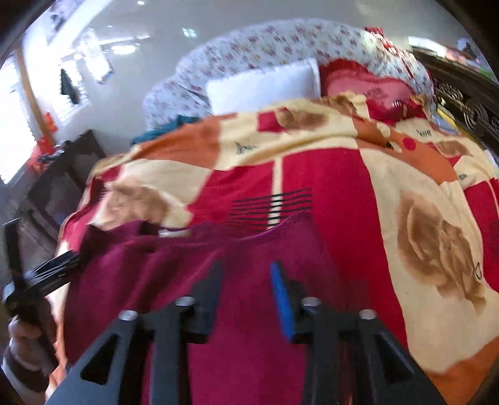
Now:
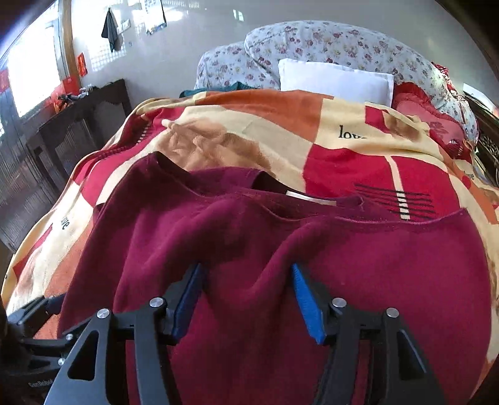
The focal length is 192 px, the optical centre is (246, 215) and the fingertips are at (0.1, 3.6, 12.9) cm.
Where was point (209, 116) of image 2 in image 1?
[134, 172]
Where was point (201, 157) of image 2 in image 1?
[127, 211]
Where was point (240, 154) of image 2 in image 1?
[148, 203]
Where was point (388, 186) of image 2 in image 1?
[268, 192]
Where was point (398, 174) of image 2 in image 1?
[280, 176]
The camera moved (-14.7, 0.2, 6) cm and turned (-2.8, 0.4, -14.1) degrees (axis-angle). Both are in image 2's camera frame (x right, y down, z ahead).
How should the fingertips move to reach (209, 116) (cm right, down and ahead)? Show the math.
In image 1: (134, 172)
Lens distortion: too large to triangulate
Estimated depth ≈ 28.6 cm
Right of the camera ≈ -6.1 cm
Down from the camera ≈ -16.6 cm
Offset = (right, down, depth) − fingertips = (-6.1, -16.6, 28.6) − (0.1, 3.6, 12.9) = (-6.2, -20.2, 15.7) cm
Between the fingers? no
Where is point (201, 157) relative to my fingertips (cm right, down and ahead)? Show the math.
In image 1: (127, 211)
Lens distortion: too large to triangulate
Estimated depth ≈ 22.9 cm
Right of the camera ≈ -5.7 cm
Down from the camera ≈ -7.3 cm
Offset = (right, down, depth) − fingertips = (-5.7, -7.3, 22.9) − (0.1, 3.6, 12.9) = (-5.8, -10.9, 10.0) cm
Between the fingers? no
